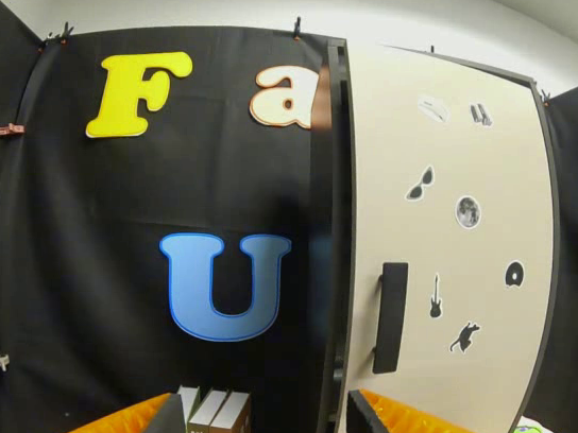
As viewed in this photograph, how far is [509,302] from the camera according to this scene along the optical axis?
41.0 centimetres

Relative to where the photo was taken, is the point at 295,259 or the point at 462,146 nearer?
the point at 462,146

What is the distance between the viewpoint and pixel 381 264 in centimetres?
40.6

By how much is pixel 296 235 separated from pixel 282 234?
0.039 metres

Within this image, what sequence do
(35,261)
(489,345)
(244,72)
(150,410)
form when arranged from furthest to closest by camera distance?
(244,72)
(35,261)
(489,345)
(150,410)

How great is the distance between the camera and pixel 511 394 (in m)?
0.392

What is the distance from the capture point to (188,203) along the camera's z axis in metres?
0.844

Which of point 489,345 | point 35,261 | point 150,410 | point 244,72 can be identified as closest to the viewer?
point 150,410

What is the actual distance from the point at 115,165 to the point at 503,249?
2.915 ft

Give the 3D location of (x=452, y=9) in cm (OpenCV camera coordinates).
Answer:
(71.7, -101.8, 107.0)

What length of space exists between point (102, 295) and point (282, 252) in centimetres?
48.1

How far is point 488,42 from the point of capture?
1047mm

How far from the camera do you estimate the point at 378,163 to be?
16.73 inches

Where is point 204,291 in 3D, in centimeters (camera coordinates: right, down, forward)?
(-21.2, 21.4, 81.9)

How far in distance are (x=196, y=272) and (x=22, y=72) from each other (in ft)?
2.881

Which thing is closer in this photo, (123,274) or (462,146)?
(462,146)

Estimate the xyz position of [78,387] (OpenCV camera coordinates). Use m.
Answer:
(-0.567, 0.524, 0.678)

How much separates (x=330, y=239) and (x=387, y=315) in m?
0.136

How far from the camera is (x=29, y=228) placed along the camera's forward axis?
69.8cm

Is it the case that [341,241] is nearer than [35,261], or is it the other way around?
[341,241]

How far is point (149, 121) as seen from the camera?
0.847 meters

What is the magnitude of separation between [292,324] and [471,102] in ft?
2.312

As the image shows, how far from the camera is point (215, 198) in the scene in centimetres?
85.6
